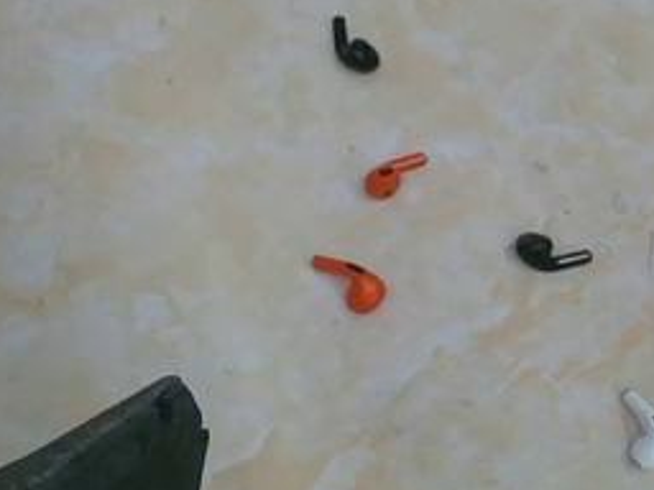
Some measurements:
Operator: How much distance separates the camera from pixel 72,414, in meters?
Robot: Around 0.372 meters
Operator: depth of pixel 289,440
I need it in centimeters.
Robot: Around 37.0 centimeters
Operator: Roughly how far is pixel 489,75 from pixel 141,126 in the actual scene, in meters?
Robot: Around 0.153 meters
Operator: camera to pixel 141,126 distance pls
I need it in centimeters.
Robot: Around 43.1 centimeters
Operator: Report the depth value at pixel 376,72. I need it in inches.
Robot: Around 17.7 inches
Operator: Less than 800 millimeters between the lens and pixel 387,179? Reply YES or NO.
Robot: YES
